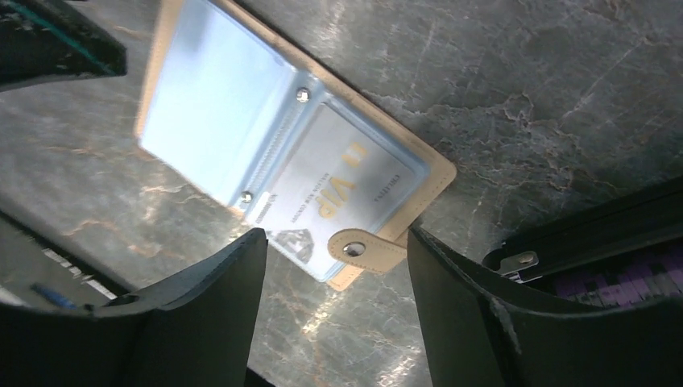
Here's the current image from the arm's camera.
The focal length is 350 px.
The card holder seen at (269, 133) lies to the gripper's left.
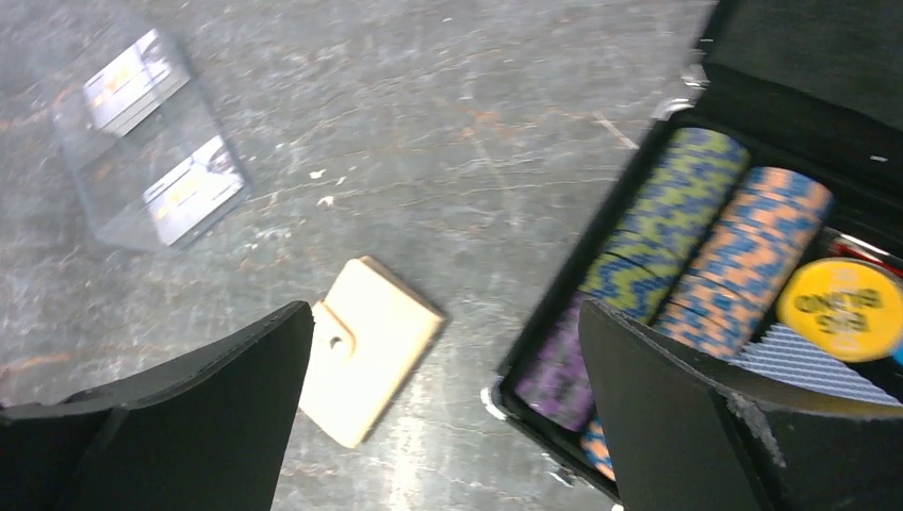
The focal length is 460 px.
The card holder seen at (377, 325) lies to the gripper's left.
